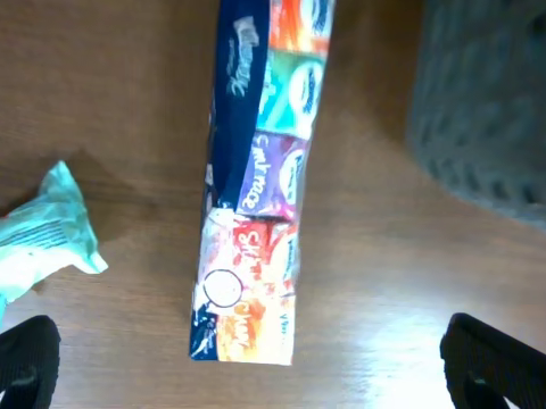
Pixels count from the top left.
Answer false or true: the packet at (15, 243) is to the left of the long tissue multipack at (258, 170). true
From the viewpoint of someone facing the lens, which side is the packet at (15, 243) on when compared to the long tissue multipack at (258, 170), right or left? right
